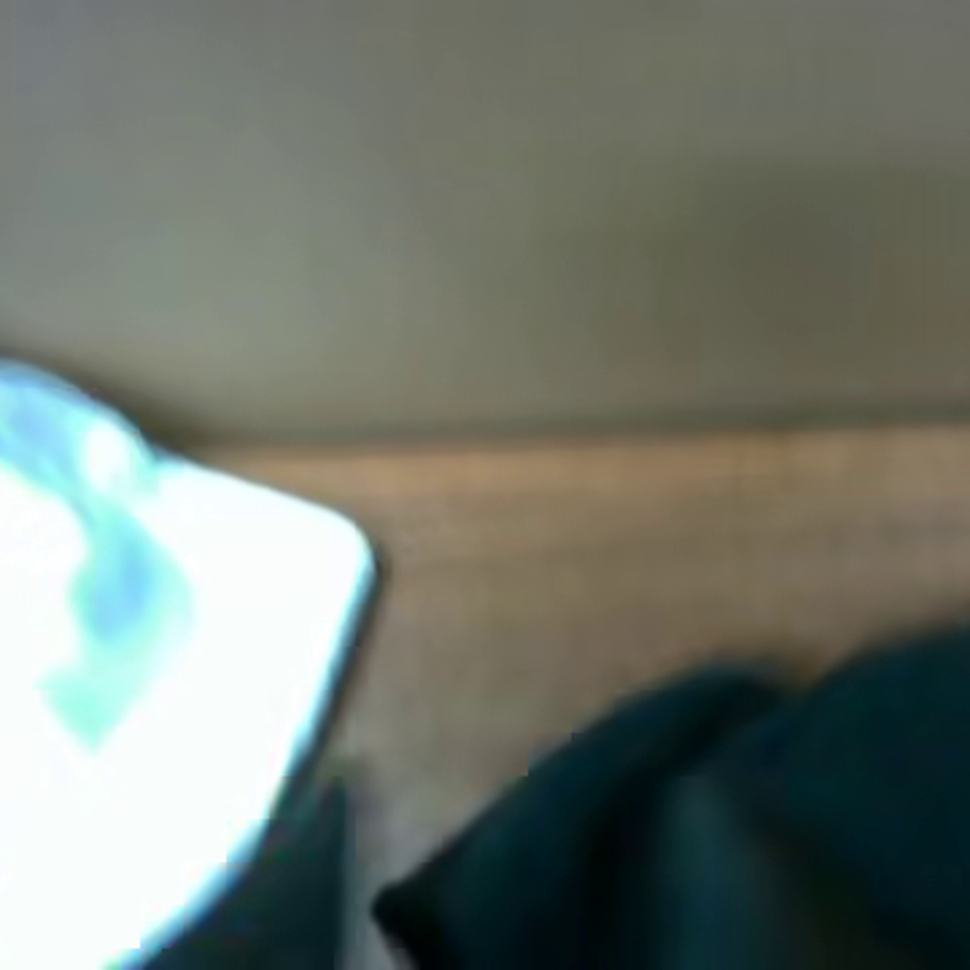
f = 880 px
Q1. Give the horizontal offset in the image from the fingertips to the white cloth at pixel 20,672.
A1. Estimate: 9.0 cm to the left.

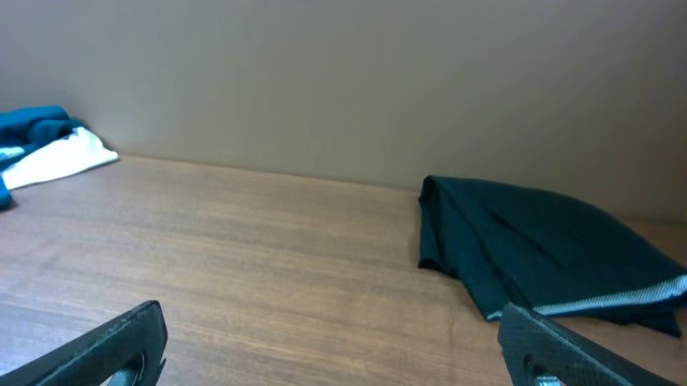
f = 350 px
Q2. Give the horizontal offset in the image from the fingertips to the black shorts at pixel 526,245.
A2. Estimate: 22.3 cm to the right.

